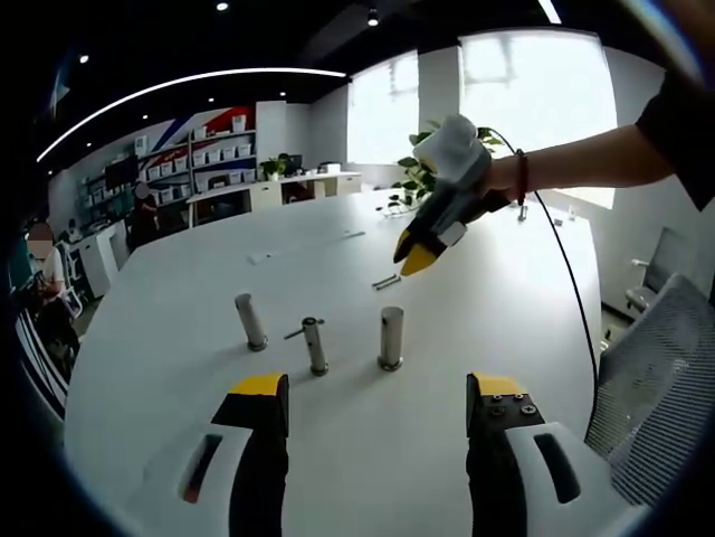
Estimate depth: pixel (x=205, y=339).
Close to 241 millimeters.

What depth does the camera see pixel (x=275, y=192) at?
I'd estimate 2703 millimeters.

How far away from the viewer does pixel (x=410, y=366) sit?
Approximately 226 millimeters.

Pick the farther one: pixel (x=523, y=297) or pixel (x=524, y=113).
pixel (x=524, y=113)

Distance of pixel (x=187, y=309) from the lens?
About 294 millimeters.

